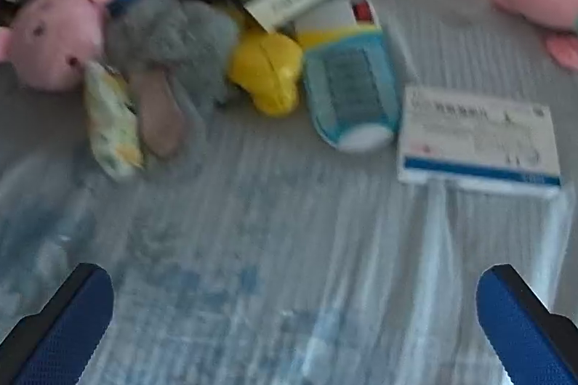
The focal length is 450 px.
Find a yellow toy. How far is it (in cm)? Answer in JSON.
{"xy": [269, 70], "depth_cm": 30.6}
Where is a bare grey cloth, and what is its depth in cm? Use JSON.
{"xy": [269, 223], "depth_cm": 29.6}
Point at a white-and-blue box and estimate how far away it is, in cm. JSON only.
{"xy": [480, 143], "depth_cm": 30.1}
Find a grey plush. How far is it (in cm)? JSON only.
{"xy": [174, 41], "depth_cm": 30.3}
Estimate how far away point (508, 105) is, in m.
0.32
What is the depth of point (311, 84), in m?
0.33
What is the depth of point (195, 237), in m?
0.29
